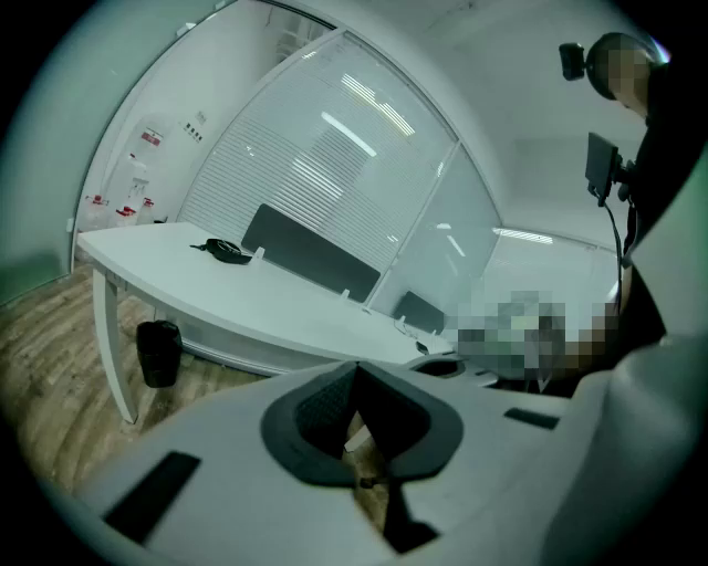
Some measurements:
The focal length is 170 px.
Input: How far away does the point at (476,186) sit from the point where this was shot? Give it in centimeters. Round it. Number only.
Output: 127
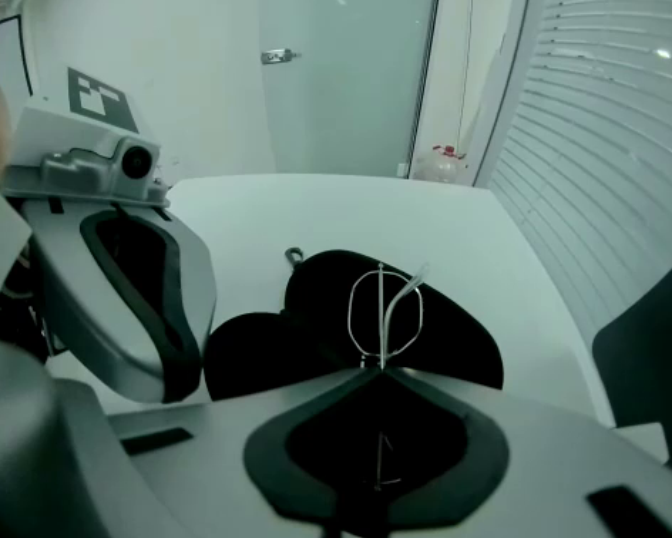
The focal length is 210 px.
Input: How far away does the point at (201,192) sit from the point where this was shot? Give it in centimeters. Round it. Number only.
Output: 36
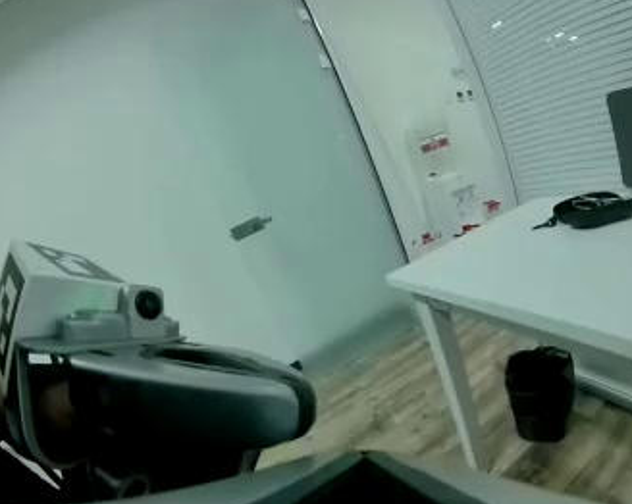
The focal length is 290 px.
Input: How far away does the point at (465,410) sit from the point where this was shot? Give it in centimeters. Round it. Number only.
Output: 61
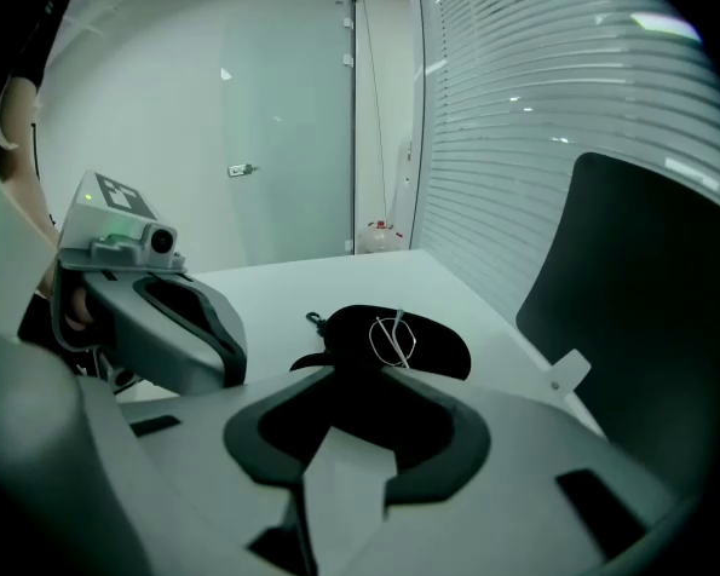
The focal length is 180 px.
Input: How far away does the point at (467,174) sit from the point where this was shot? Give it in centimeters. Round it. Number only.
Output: 28
